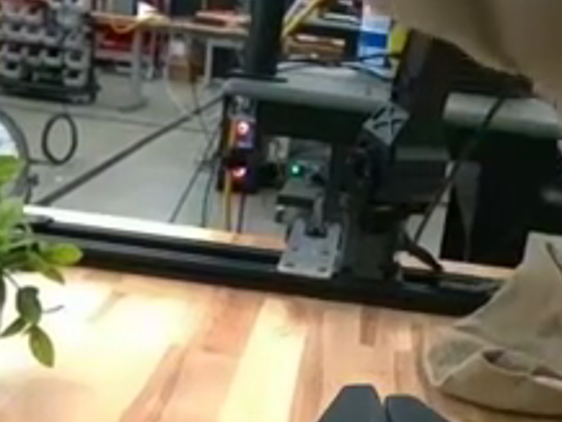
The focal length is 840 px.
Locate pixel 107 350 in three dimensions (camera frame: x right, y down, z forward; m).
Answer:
(-0.124, 0.101, 0.603)

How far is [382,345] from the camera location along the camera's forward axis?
653 mm

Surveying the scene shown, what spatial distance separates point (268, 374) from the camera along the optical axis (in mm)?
590

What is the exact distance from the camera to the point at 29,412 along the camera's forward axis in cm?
50.9

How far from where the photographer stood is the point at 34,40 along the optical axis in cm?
425.9

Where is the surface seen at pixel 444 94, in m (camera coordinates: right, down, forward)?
(0.135, -0.095, 0.699)

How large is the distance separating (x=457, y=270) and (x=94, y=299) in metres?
0.35

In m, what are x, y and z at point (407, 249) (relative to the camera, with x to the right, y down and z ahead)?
(0.119, 0.037, 0.779)

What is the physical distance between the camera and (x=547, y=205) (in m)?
1.06

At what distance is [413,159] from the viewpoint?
0.72m

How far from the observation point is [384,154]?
71.7 centimetres

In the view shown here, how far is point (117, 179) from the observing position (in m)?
3.51

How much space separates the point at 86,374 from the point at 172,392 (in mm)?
61

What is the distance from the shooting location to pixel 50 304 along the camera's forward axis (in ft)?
2.20

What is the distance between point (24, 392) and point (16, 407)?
0.075 ft
